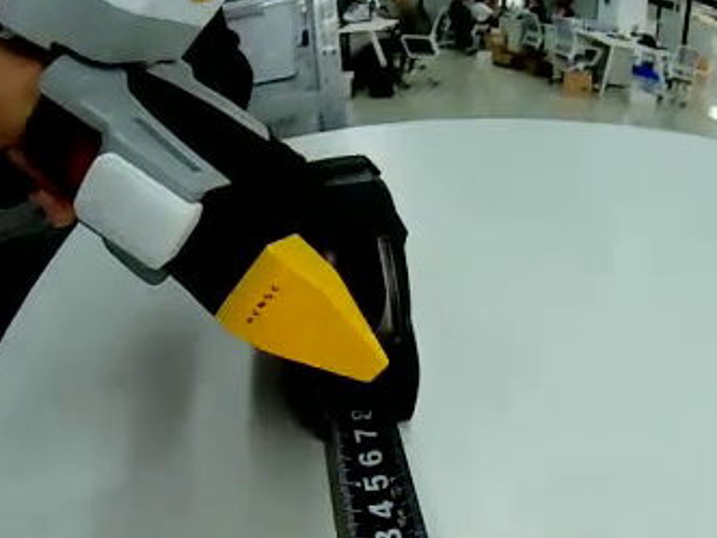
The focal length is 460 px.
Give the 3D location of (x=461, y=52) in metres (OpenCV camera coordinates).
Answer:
(1.164, -2.768, 5.192)

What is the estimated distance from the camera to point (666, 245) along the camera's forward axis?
27.1 centimetres

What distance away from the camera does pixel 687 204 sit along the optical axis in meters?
0.333

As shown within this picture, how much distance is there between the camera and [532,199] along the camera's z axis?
33.2 cm

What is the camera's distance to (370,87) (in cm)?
409.1

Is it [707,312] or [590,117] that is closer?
[707,312]

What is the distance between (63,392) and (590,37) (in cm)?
516.6

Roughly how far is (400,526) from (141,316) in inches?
8.30

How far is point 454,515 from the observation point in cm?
13.5

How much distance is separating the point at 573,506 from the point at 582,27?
5394mm

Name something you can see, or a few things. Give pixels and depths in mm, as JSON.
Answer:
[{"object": "blade", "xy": [376, 515], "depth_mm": 116}]

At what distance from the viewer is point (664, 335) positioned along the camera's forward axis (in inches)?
7.72

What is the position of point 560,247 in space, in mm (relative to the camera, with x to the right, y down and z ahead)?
(126, -18, 271)

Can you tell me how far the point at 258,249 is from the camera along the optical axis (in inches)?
4.68

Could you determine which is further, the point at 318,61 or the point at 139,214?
the point at 318,61

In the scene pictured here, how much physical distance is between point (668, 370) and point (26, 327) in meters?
0.407

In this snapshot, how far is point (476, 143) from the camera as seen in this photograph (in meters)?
0.454

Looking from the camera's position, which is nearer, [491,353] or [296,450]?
[296,450]
